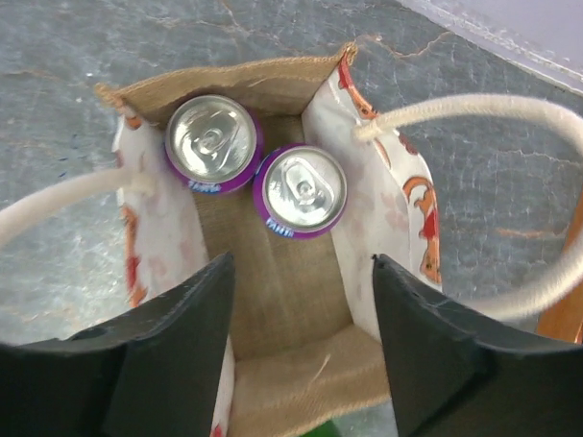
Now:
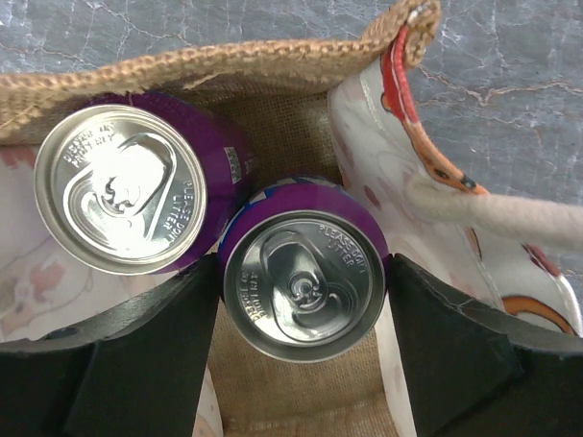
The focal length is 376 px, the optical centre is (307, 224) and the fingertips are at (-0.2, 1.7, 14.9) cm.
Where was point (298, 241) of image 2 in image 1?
[301, 164]
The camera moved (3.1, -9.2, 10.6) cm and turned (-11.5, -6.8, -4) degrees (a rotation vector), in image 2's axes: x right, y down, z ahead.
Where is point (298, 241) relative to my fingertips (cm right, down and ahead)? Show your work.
In image 1: (301, 164)
Lens distortion: small
Without the rotation = (301, 164) rotated by (11.5, 6.8, 4) degrees = (354, 84)
Shift in y = 84 - 241 = -157 px
Pixels from centre = 84 - 224 = -140 px
Depth = (focal length * move down - pixels from centre * move ahead) / shift = (376 * (-9.2) - (-140) * 10.6) / (-157) = (-3459.2 - (-1484)) / (-157) = -1975.2 / (-157) = 12.6 cm
Right of the camera = (x - centre x) * depth / focal length = (298 - 307) * 12.6 / 376 = -0.3 cm
Down from the camera = (y - centre y) * depth / focal length = (241 - 224) * 12.6 / 376 = 0.6 cm
Offset = (right, down, depth) - fingertips = (-0.3, 0.6, 12.6) - (-0.2, 1.7, 14.9) = (-0.1, -1.1, -2.3) cm
Between the fingers? no
